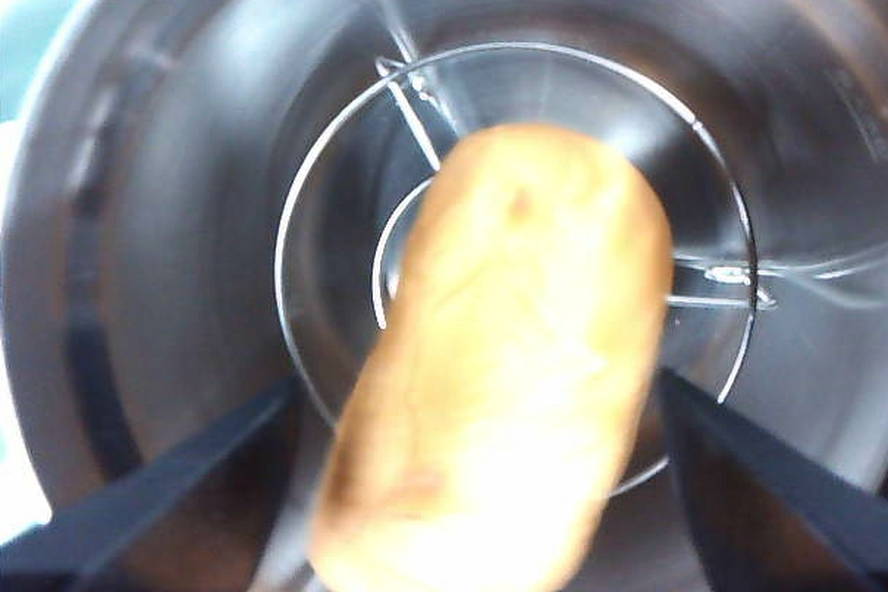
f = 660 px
How far back from the lens is the potato near x=505, y=356 (cm)? 10.3
Shift needed to aim at the potato near x=505, y=356, excluding any forward motion (cm)? 0.3 right; 1.8 up
